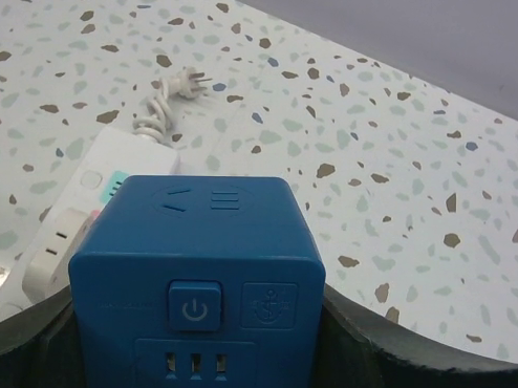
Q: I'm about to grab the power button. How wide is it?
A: 0.5 inches
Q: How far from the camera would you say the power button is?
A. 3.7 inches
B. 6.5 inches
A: A. 3.7 inches
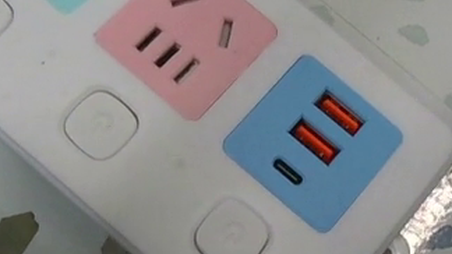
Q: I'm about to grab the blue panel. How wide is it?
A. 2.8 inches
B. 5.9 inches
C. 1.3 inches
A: C. 1.3 inches
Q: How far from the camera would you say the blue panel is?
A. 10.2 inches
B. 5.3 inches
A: B. 5.3 inches
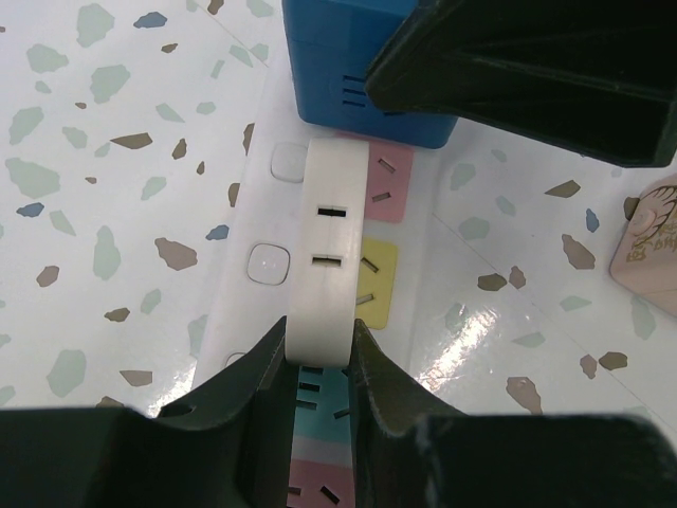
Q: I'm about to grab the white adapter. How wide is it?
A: 0.6 inches
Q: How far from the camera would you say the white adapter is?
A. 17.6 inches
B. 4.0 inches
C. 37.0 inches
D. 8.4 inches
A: B. 4.0 inches
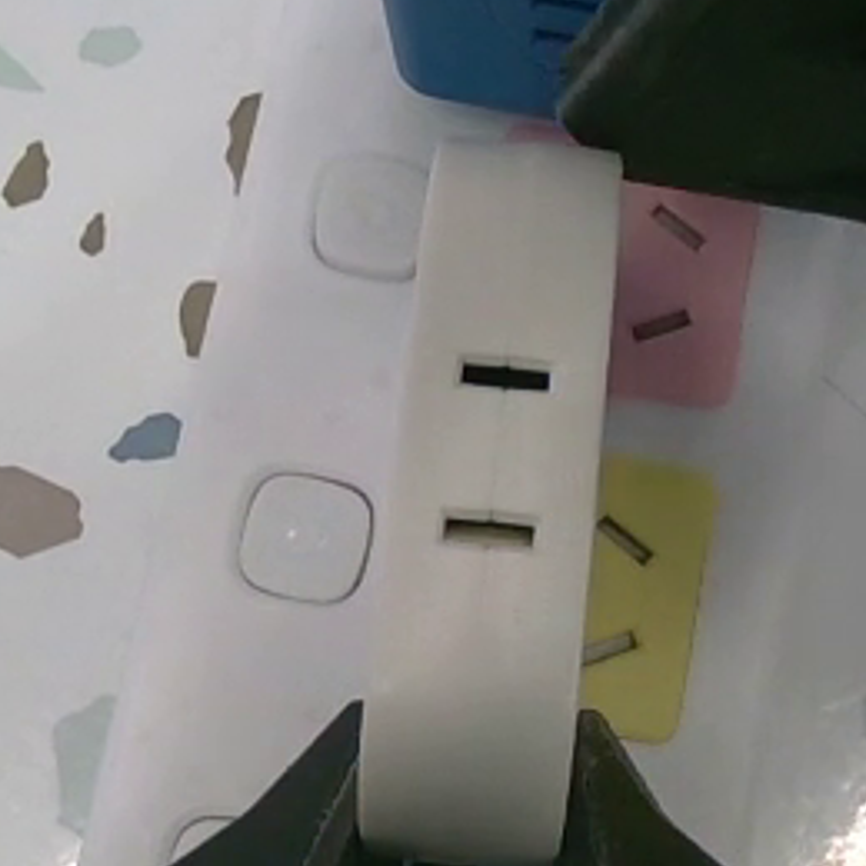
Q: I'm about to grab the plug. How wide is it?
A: 0.6 inches
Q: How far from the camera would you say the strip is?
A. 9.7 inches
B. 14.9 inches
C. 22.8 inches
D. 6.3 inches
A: D. 6.3 inches
